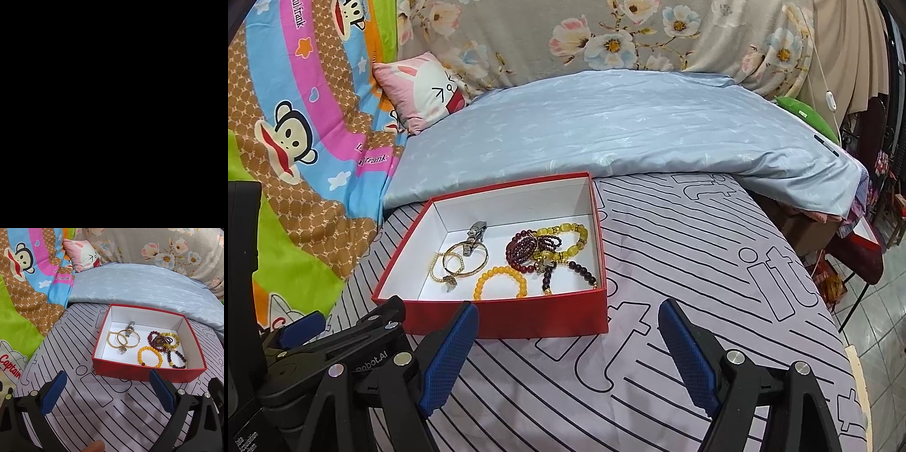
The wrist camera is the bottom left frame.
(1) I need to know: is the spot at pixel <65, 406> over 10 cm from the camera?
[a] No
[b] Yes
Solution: [b]
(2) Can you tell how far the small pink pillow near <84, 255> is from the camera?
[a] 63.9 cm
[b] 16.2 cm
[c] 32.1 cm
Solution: [a]
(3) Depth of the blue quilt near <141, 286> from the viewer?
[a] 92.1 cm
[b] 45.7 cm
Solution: [b]
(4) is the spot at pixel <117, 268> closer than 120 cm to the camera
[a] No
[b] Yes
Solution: [b]
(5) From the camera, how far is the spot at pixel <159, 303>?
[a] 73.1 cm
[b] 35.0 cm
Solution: [b]
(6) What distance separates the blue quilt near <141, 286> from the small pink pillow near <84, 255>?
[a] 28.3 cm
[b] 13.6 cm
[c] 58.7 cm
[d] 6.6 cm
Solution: [c]
